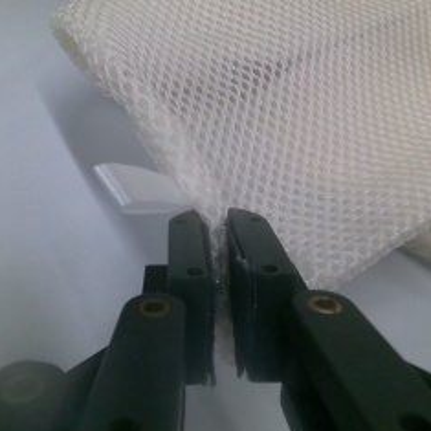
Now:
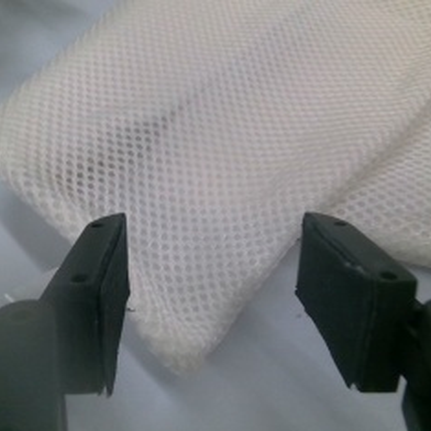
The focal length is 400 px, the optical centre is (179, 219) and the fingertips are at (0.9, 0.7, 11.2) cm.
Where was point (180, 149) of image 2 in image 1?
[288, 104]
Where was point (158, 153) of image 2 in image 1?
[263, 100]
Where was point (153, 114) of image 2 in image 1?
[267, 55]
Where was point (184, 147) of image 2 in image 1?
[293, 104]
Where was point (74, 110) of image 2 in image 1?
[181, 23]
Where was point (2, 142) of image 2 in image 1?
[102, 22]
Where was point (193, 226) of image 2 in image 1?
[295, 188]
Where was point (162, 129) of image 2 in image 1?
[274, 75]
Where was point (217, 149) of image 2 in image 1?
[328, 118]
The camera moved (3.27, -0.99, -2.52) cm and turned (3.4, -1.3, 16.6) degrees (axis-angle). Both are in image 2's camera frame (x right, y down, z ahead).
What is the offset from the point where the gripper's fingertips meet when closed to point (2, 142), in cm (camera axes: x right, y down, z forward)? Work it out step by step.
Match in image 1: (102, 22)
Lens distortion: small
With the camera's turn undone = (102, 22) rotated by (-3.4, 1.3, -16.6) degrees = (65, 79)
Disparity in x = 65 − 2 = 63 px
Pixels from centre = 65 − 179 = -114 px
Depth = (focal length × move right − pixels from centre × move ahead) ÷ disparity = (400 × 3.27 − (-114) × (-2.52)) ÷ 63 = (1308 − 287.28) ÷ 63 = 1020.72 ÷ 63 = 16.2 cm
Right of the camera = (x − centre x) × depth ÷ focal length = (2 − 179) × 16.2 ÷ 400 = -7.2 cm
Down from the camera = (y − centre y) × depth ÷ focal length = (142 − 219) × 16.2 ÷ 400 = -3.1 cm
From the fingertips = (right, down, depth) − fingertips = (-7.2, -3.1, 16.2) − (0.9, 0.7, 11.2) = (-8.1, -3.8, 5.0) cm
Would closing now pinch that exact spot? no
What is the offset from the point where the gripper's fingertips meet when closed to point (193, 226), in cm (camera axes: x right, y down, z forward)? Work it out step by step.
Match in image 1: (295, 188)
Lens distortion: small
With the camera's turn undone = (295, 188) rotated by (-3.4, 1.3, -16.6) degrees = (294, 178)
Disparity in x = 294 − 193 = 101 px
Pixels from centre = 294 − 179 = 115 px
Depth = (focal length × move right − pixels from centre × move ahead) ÷ disparity = (400 × 3.27 − 115 × (-2.52)) ÷ 101 = (1308 − (-289.8)) ÷ 101 = 1597.8 ÷ 101 = 15.8 cm
Right of the camera = (x − centre x) × depth ÷ focal length = (193 − 179) × 15.8 ÷ 400 = 0.6 cm
Down from the camera = (y − centre y) × depth ÷ focal length = (226 − 219) × 15.8 ÷ 400 = 0.3 cm
From the fingertips = (right, down, depth) − fingertips = (0.6, 0.3, 15.8) − (0.9, 0.7, 11.2) = (-0.3, -0.4, 4.6) cm
Would closing now pinch that exact spot? no
